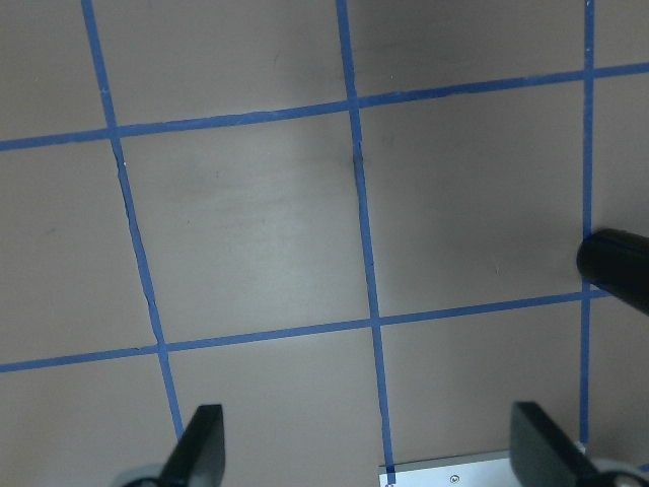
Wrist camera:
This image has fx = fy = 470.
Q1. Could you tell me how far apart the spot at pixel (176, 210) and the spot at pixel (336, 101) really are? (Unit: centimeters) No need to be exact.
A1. 20 cm

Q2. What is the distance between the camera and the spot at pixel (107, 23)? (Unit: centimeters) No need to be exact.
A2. 45 cm

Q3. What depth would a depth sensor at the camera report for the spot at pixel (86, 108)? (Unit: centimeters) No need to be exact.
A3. 47 cm

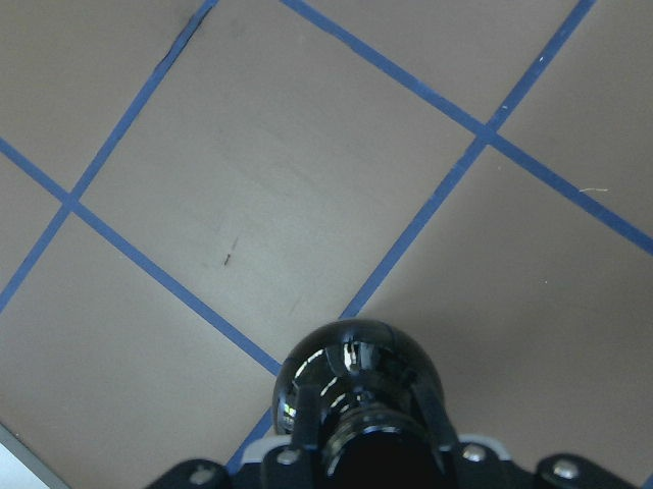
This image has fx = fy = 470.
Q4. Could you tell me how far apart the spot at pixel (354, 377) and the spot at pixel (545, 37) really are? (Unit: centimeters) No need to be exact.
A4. 30 cm

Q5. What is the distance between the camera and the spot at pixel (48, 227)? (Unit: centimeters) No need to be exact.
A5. 40 cm

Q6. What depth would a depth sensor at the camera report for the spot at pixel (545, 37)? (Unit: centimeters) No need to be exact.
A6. 35 cm

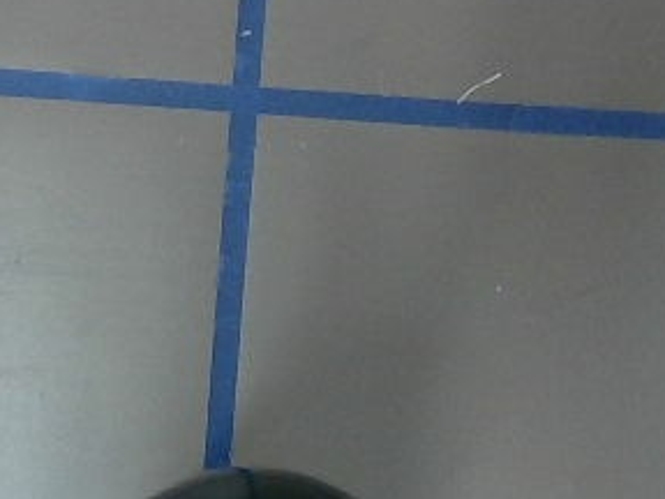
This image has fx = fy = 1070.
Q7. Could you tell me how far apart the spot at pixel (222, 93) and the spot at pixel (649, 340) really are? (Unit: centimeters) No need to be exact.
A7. 18 cm

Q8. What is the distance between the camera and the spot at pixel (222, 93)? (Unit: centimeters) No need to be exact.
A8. 39 cm

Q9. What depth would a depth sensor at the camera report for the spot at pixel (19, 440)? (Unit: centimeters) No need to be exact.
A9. 38 cm

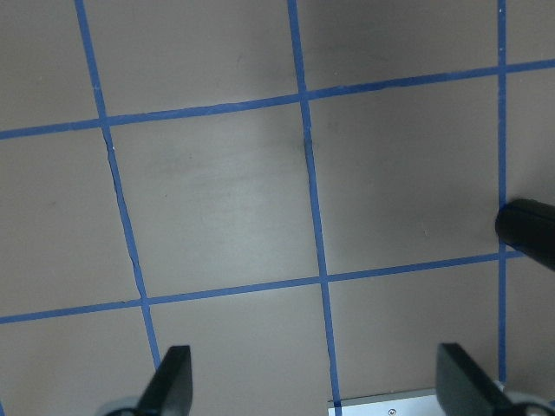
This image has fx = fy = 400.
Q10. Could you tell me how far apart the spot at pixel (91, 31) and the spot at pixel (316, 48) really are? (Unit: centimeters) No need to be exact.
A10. 26 cm

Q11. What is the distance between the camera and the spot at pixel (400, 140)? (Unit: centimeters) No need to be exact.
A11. 50 cm

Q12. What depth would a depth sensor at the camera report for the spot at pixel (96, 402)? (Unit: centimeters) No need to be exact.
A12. 57 cm

